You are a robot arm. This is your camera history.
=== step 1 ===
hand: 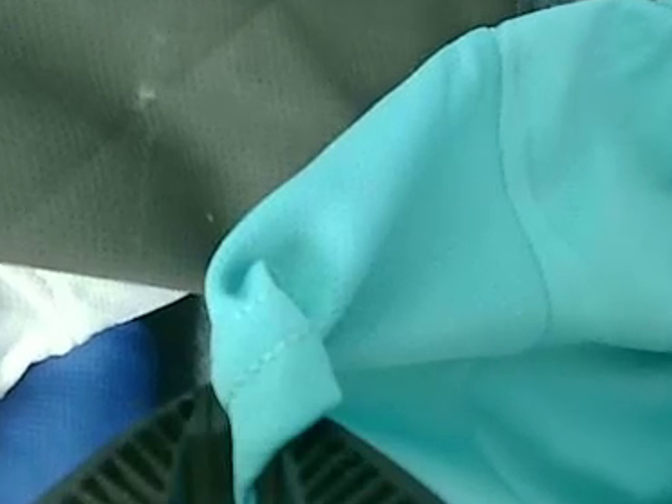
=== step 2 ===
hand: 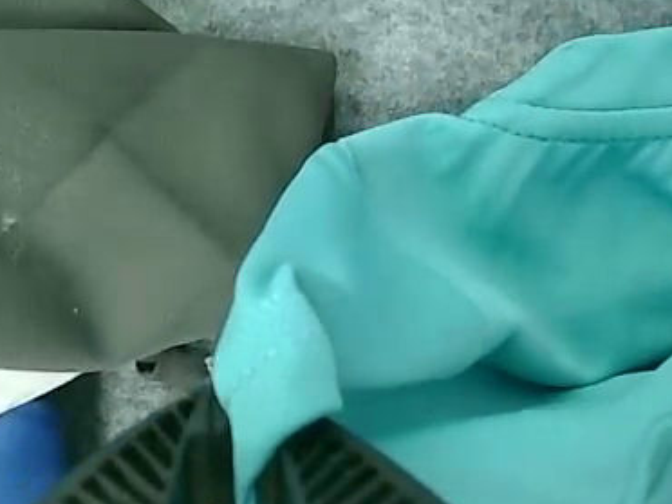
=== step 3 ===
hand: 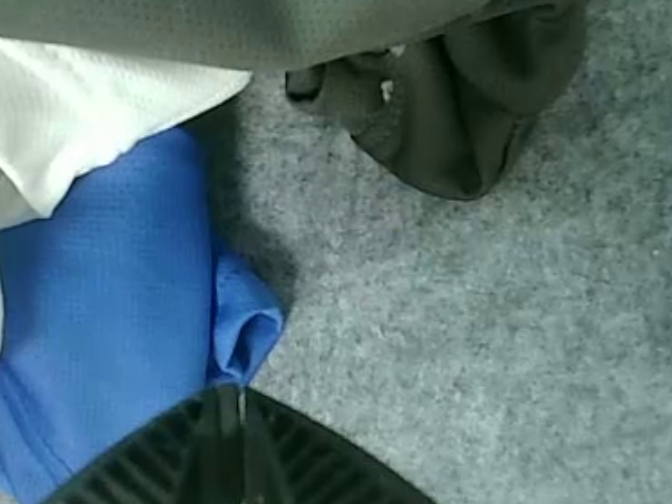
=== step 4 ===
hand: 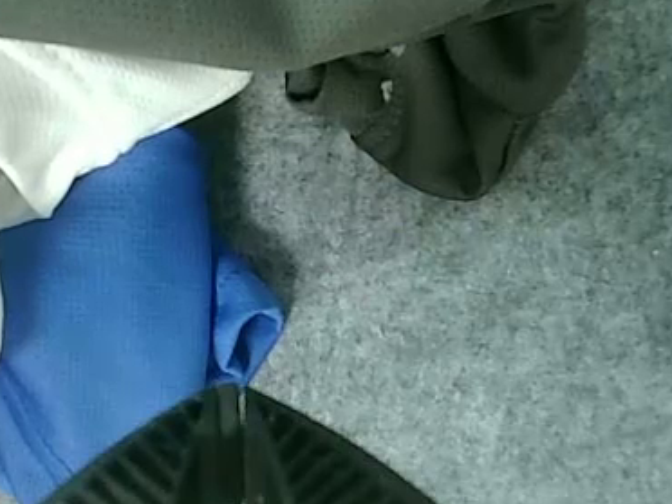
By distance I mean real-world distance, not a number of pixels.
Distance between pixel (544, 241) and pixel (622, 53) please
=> That's roughly 0.045 metres.
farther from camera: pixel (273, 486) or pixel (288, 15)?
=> Pixel (288, 15), it's more distant.
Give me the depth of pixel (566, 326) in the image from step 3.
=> Its depth is about 0.201 metres.
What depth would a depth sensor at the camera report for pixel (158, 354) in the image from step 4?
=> Maybe 0.174 metres.
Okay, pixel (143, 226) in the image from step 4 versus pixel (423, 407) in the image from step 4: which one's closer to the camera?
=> Pixel (143, 226) in the image from step 4 sits closer.
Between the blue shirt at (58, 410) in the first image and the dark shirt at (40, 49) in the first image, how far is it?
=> I get 0.078 metres.
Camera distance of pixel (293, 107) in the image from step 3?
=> I'd estimate 0.190 metres.
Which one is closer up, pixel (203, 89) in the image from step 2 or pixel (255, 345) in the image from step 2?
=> Pixel (255, 345) in the image from step 2 is the nearer one.
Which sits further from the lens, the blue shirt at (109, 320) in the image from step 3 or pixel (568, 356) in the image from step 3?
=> Pixel (568, 356) in the image from step 3 lies farther out.
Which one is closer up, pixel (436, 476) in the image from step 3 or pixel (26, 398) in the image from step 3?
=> The nearer one is pixel (26, 398) in the image from step 3.
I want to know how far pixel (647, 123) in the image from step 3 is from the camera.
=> The camera is 0.193 metres from pixel (647, 123) in the image from step 3.
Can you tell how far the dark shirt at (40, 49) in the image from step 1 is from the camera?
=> It's 0.126 metres away.
